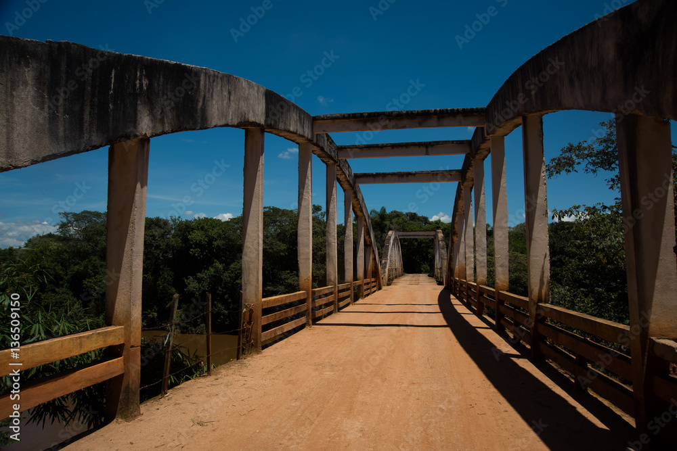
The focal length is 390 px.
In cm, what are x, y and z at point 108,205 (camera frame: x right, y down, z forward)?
(-211, -18, 358)

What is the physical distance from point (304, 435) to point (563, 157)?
27.2 ft

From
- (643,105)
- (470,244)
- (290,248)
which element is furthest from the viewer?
(290,248)

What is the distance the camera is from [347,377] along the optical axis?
461 centimetres

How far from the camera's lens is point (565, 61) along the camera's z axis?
13.2 ft

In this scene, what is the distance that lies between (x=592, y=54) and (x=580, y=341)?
2.74 metres

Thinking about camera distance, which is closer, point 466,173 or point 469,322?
point 469,322

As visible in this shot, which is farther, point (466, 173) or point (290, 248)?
point (290, 248)

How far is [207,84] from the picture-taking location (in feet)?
15.6

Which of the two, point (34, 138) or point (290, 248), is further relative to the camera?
point (290, 248)

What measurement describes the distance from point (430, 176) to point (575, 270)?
751 cm

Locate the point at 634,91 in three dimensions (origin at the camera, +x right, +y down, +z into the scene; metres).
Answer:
(2.13, -0.96, 2.80)

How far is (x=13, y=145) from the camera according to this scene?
2.58 meters

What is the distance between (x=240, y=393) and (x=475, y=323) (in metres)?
6.02

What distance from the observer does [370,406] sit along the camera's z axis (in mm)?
3674

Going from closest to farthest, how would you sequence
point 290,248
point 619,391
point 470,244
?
point 619,391, point 470,244, point 290,248

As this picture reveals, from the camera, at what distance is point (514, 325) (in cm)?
662

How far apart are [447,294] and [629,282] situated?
45.9 feet

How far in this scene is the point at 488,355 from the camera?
5.60 meters

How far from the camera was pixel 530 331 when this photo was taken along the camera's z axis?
5445 millimetres

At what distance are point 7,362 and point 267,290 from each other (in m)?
25.3

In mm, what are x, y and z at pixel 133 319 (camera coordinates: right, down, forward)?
(-1835, 843, 3492)

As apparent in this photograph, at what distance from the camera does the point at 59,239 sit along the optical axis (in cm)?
2738
